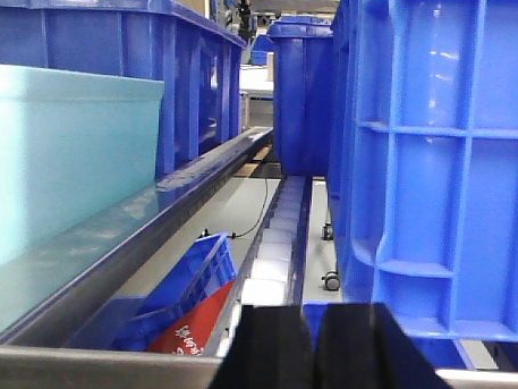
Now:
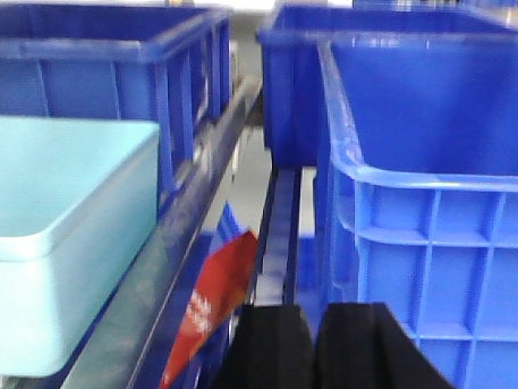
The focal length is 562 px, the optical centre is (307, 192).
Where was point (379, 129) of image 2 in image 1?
hidden
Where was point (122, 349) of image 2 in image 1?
[99, 239]
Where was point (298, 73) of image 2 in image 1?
[311, 71]
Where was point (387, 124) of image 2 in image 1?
hidden
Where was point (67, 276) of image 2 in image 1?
[42, 144]
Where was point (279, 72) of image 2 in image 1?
[291, 70]
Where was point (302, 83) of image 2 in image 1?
[315, 82]
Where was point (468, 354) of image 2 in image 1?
out of view
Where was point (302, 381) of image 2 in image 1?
on the gripper
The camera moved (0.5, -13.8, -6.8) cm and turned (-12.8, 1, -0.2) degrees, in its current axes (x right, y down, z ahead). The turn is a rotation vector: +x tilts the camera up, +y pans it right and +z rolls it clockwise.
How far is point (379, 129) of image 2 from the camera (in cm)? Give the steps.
Same point in image 1: hidden, so can't triangulate
Depth by eye ≈ 61.6 cm
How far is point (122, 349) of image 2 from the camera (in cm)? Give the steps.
Same point in image 1: (99, 239)
Lens distortion: small
Without the rotation = (99, 239) rotated by (12.8, -1, 0.2) degrees = (86, 112)
Parallax in y = 112 - 349 = -237 px
Pixels from centre = 112 - 192 = -80 px
Depth = (focal length * move down - pixels from centre * move ahead) / parallax = (562 * (-13.8) - (-80) * (-6.8)) / (-237) = (-7755.6 - 544) / (-237) = -8299.6 / (-237) = 35.0 cm
